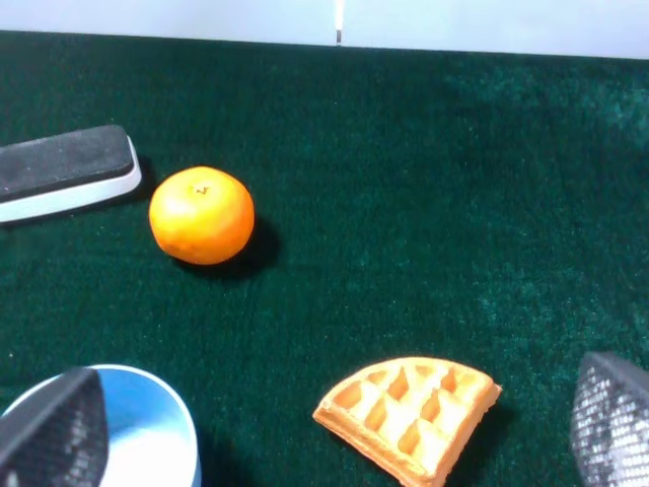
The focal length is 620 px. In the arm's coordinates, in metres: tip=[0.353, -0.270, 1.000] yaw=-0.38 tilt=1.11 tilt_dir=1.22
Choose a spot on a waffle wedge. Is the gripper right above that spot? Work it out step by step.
Waffle wedge: pixel (412, 416)
Where the gripper would land: below the image
Offset right in the image ≈ 0.042 m
Offset up in the image ≈ 0.103 m
Image right, in the arm's axes = (cos(yaw), sin(yaw)) = (cos(-0.38), sin(-0.38)) = (0.929, -0.371)
Image up, in the arm's axes = (-sin(yaw), cos(yaw)) = (0.371, 0.929)
Move = offset right · image right + offset up · image up = 0.042 · (0.929, -0.371) + 0.103 · (0.371, 0.929) = (0.077, 0.080) m
Target = tip + move = (0.353, -0.270) + (0.077, 0.080) = (0.430, -0.190) m
Length of the move = √(0.077² + 0.080²) = 0.111 m
Lined up (within 0.02 m)? 0.111 ≥ 0.02, so no
